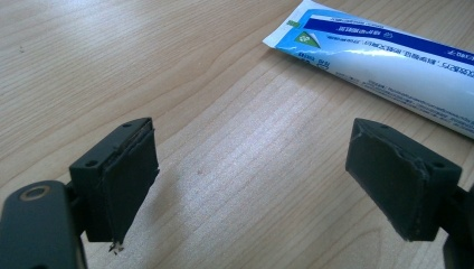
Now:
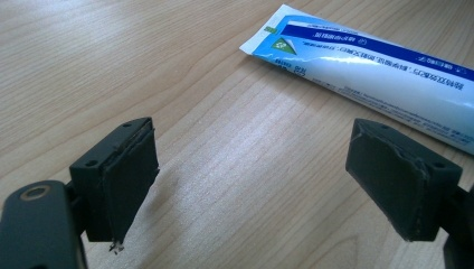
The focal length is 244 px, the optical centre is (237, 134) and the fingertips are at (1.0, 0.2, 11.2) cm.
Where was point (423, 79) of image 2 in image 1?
[452, 72]
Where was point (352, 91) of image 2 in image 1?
[376, 85]
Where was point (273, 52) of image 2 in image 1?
[296, 45]
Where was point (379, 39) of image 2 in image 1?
[405, 33]
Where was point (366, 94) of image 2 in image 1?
[390, 88]
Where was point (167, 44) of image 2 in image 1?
[190, 37]
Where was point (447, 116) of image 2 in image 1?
out of view
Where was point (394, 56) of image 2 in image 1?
[420, 50]
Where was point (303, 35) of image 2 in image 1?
[326, 29]
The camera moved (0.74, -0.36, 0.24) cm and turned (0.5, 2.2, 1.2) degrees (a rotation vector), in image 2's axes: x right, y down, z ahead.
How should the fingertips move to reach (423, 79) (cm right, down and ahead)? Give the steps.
Same point in image 1: (452, 72)
Lens distortion: small
Corrected for the turn = (452, 72) rotated by (-0.5, -2.2, -1.2) degrees = (434, 72)
Disparity in x = 434 − 423 = 11 px
Pixels from centre = 434 − 237 = 197 px
Depth = (focal length × move right − pixels from centre × move ahead) / disparity = (244 × 0.74 − 197 × 0.24) / 11 = (180.56 − 47.28) / 11 = 133.28 / 11 = 12.1 cm
Right of the camera ≈ 9.4 cm
Down from the camera ≈ -2.8 cm
From the fingertips = (right, down, depth) − fingertips = (9.4, -2.8, 12.1) − (1.0, 0.2, 11.2) = (8.4, -3.0, 0.9) cm
Between the fingers? no
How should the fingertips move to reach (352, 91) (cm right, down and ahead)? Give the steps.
Same point in image 1: (376, 85)
Lens distortion: small
Corrected for the turn = (376, 85) rotated by (-0.5, -2.2, -1.2) degrees = (363, 85)
Disparity in x = 363 − 352 = 11 px
Pixels from centre = 363 − 237 = 126 px
Depth = (focal length × move right − pixels from centre × move ahead) / disparity = (244 × 0.74 − 126 × 0.24) / 11 = (180.56 − 30.24) / 11 = 150.32 / 11 = 13.7 cm
Right of the camera ≈ 6.6 cm
Down from the camera ≈ -2.5 cm
From the fingertips = (right, down, depth) − fingertips = (6.6, -2.5, 13.7) − (1.0, 0.2, 11.2) = (5.6, -2.7, 2.5) cm
Between the fingers? no
